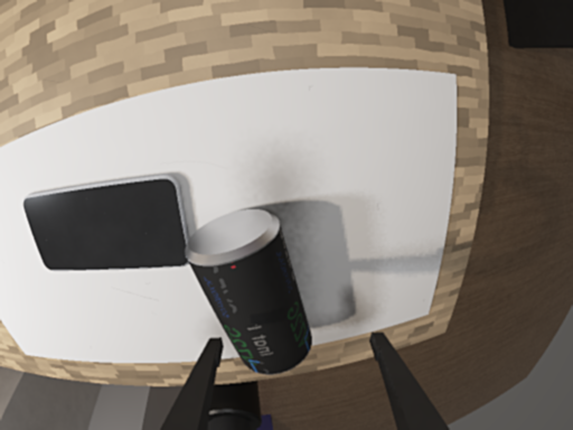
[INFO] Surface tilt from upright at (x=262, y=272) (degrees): 62°
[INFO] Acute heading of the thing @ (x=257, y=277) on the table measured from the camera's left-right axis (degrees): 76°
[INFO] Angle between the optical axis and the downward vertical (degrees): 24°
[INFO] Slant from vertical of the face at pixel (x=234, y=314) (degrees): 70°
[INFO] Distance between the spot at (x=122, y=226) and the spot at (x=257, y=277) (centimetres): 12 cm
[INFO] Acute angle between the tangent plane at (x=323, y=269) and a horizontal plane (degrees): 0°
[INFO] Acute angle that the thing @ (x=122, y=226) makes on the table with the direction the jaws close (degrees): 1°
